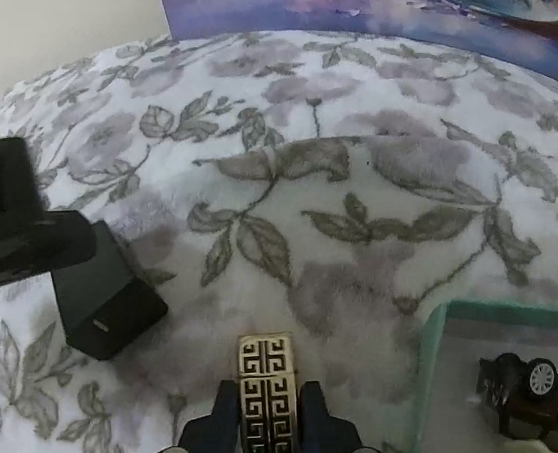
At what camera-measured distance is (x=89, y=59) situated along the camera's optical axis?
1.205ft

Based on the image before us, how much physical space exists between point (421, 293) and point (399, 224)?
1.38 inches

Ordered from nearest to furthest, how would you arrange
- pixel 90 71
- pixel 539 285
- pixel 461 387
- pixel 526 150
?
pixel 461 387
pixel 539 285
pixel 526 150
pixel 90 71

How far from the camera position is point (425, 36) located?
264 mm

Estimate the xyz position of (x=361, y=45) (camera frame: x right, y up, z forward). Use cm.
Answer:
(7.0, 16.0, 26.4)

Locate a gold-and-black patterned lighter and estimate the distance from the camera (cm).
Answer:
(271,443), 9.8 cm

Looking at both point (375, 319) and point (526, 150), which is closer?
point (375, 319)

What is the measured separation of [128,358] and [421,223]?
14.9 cm

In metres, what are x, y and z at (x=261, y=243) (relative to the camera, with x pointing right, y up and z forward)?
(-0.008, -0.008, 0.159)

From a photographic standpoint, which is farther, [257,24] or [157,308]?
[257,24]

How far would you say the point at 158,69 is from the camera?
290 millimetres

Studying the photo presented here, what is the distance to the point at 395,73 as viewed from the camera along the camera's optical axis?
0.232 metres

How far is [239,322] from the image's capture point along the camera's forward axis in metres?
0.139

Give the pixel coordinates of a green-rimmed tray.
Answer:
[434,353]

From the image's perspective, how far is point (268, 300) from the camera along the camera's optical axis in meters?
0.143

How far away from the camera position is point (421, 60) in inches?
9.60

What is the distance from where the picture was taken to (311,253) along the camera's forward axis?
15.3 centimetres

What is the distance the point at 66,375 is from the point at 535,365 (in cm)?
19.5

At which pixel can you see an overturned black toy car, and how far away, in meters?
(552, 404), 0.073 meters

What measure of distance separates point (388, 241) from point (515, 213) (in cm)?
7.6
